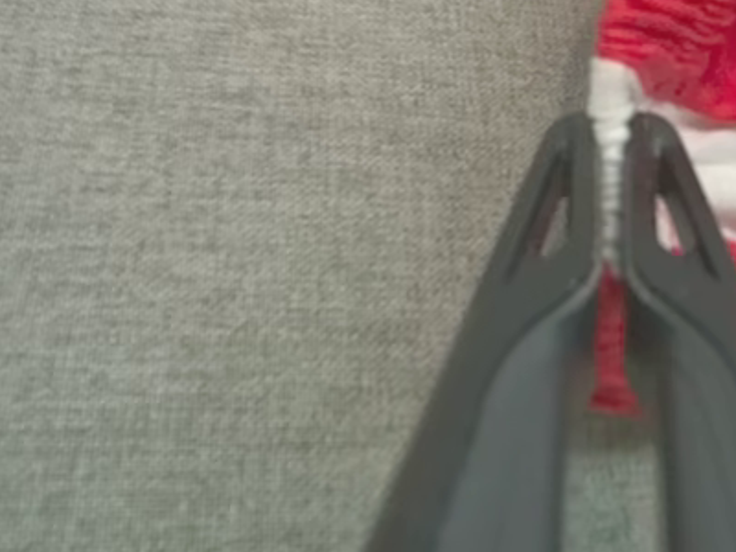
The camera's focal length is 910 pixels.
<question>How far back from the lens is pixel 0,253? Report lengths in cm. Number only.</question>
<answer>13.2</answer>
<question>Could you work out the distance between pixel 425,315 and pixel 37,4? Report lengths in cm. Number only.</question>
<answer>7.8</answer>
<question>dist pixel 0,253 to pixel 144,262? Report lengths in cm. Number only.</question>
<answer>1.8</answer>
<question>distance from camera to pixel 57,407? Report lengths in cm. Number only.</question>
<answer>12.5</answer>
<question>What is the distance between the camera and pixel 170,466? Report lengths in cm. Number only.</question>
<answer>12.3</answer>
